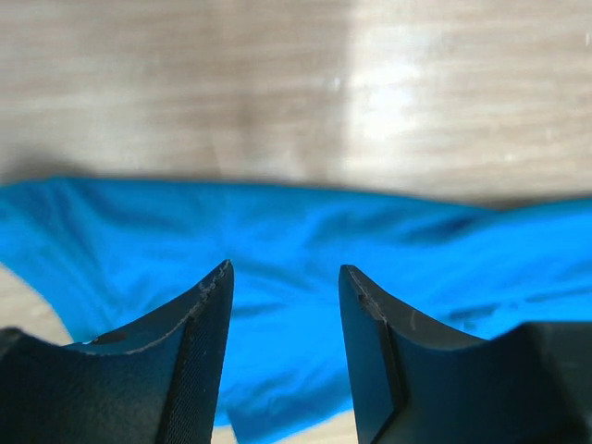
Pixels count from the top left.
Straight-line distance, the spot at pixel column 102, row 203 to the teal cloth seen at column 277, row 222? 3.2 in
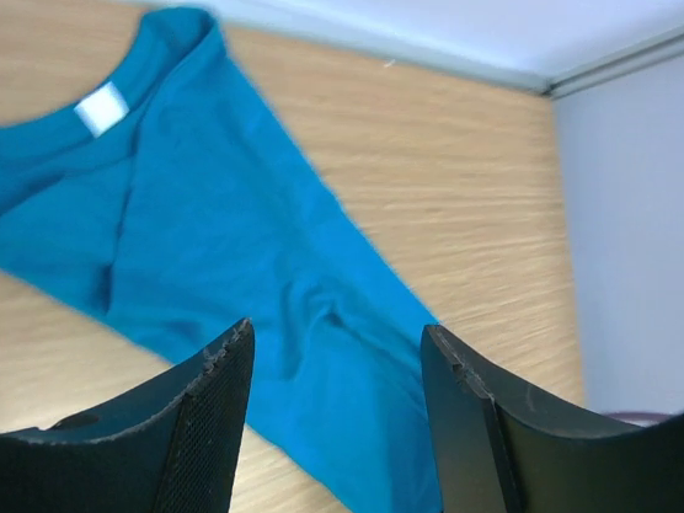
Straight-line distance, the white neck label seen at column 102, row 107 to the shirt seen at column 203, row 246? 4.5 in
